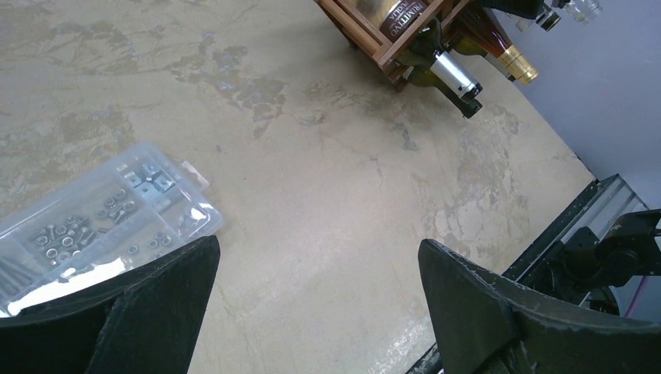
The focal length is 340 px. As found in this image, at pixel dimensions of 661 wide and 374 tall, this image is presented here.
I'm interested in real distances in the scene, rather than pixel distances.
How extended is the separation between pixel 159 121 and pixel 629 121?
0.834 m

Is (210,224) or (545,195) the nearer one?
(210,224)

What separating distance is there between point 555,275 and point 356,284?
0.334 metres

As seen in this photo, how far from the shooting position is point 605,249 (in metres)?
0.465

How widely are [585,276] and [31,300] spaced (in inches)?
27.57

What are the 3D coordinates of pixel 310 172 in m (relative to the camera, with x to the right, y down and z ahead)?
(-0.035, -0.023, 0.483)

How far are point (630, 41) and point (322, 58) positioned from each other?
55.5cm

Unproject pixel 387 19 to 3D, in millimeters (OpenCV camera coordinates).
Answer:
(66, -209, 414)

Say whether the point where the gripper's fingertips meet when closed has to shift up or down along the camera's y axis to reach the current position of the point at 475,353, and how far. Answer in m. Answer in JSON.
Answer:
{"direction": "down", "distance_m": 0.020}

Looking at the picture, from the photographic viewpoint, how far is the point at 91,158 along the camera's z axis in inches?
15.73

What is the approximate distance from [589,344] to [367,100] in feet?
1.819

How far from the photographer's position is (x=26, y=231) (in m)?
0.343

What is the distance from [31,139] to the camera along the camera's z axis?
38.5 centimetres

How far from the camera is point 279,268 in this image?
41.4 centimetres

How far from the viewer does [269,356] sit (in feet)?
1.215

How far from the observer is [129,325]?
0.272ft

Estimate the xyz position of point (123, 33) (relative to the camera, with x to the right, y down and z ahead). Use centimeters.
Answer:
(-30.6, -22.3, 48.1)

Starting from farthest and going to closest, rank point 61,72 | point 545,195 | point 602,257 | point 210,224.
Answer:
point 545,195
point 602,257
point 61,72
point 210,224

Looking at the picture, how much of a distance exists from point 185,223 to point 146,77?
0.228 m

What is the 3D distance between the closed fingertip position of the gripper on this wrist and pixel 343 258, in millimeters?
305

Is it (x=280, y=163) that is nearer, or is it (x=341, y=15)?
(x=341, y=15)

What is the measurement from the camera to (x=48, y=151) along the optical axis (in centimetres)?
38.6

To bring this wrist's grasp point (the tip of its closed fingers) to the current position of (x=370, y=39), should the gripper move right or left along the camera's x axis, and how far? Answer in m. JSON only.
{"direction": "right", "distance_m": 0.050}

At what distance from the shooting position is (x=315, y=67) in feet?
1.867

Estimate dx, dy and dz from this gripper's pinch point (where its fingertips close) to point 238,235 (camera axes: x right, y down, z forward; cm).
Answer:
(-11.1, 3.4, 26.6)

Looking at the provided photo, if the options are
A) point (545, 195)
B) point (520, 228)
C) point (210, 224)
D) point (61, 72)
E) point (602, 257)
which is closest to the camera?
point (210, 224)
